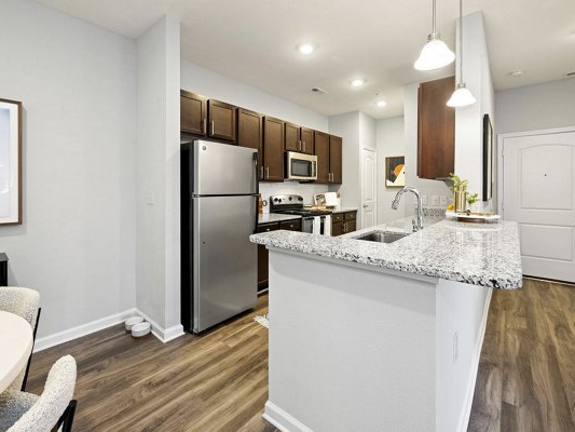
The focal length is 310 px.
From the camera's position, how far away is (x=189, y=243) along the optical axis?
2.63 meters

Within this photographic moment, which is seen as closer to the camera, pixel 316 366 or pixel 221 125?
pixel 316 366

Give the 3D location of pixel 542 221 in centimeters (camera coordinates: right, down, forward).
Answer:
(350, 8, 426)

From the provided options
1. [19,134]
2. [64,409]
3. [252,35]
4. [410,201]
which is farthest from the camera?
[410,201]

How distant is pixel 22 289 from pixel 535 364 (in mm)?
3106

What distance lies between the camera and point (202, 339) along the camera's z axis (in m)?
2.53

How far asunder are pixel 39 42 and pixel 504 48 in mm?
4131

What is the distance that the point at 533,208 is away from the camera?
14.2ft

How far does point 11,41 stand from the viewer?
2.17 m

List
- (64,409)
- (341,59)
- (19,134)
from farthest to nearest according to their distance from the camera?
(341,59) > (19,134) > (64,409)

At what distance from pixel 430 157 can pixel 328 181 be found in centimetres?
259

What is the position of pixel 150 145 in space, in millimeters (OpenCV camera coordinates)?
(-1189, -613, 2645)

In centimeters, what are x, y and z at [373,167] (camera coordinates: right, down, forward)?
(161, -90, 576)

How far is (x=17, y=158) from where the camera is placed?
85.6 inches

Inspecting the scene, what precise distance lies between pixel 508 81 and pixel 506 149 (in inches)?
36.4

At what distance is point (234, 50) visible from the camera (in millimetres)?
3108

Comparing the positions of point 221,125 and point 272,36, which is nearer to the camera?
point 272,36

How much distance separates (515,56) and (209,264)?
381 centimetres

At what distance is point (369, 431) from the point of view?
124cm

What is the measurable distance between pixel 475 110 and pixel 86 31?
3244 millimetres

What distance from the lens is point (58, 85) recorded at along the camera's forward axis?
2395 millimetres

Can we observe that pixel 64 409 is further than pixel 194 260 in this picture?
No

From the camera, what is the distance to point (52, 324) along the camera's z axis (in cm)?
242
